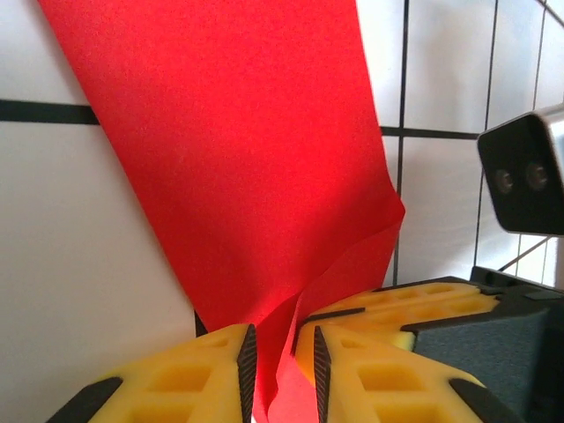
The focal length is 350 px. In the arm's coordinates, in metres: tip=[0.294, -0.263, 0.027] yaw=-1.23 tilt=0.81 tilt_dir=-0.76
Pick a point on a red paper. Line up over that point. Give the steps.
Red paper: pixel (233, 107)
Spot straight below the gripper: (246, 320)
Offset right in the picture ≈ -0.004 m
Offset up in the picture ≈ 0.062 m
Picture right, in the arm's axes = (cos(yaw), sin(yaw)) = (cos(-1.23), sin(-1.23)) = (0.334, -0.942)
Picture up, in the arm's axes = (-sin(yaw), cos(yaw)) = (0.942, 0.334)
Move = offset right × picture right + offset up × picture up = -0.004 × (0.334, -0.942) + 0.062 × (0.942, 0.334) = (0.057, 0.024) m
Target = tip + move = (0.294, -0.263) + (0.057, 0.024) = (0.351, -0.239) m
Distance to move = √(0.057² + 0.024²) = 0.062 m
Already lined up (within 0.02 m)? 0.062 ≥ 0.02, so no
